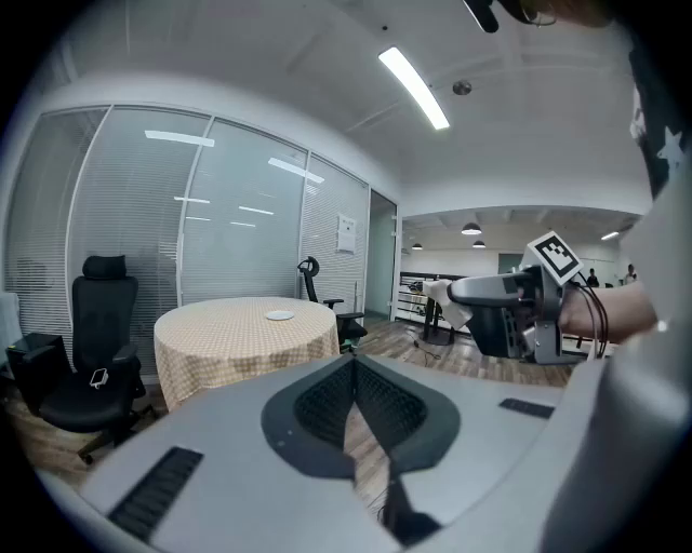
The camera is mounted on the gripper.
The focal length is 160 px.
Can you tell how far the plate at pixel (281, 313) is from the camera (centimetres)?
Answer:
86.4
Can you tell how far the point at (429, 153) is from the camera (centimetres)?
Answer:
259.4
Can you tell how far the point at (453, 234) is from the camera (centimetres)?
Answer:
435.8
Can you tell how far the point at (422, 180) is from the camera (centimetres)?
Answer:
277.1
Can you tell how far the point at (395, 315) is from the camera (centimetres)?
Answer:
316.6
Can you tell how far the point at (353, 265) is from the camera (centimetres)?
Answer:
225.2
